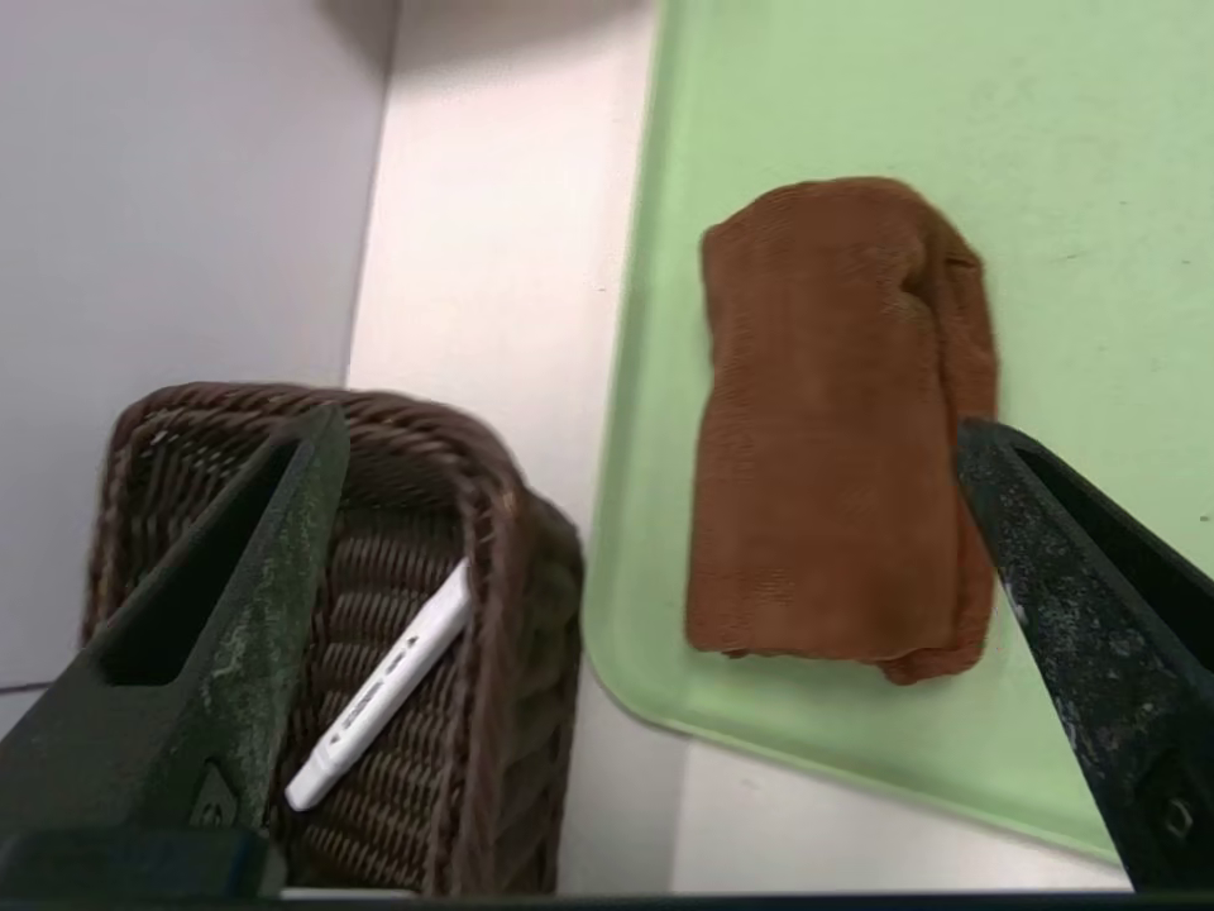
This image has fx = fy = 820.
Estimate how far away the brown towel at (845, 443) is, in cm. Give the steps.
Actual span ≈ 12.1 cm
Endpoints: (836, 658), (857, 179)
Span in pixels = √((857 - 836)² + (658 - 179)²) = 479 px
Depth = focal length · actual span / span in pixels = 820 · 12.1 / 479 = 20.7 cm
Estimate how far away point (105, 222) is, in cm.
30.0
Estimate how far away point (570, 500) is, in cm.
32.0
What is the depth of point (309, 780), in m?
0.343
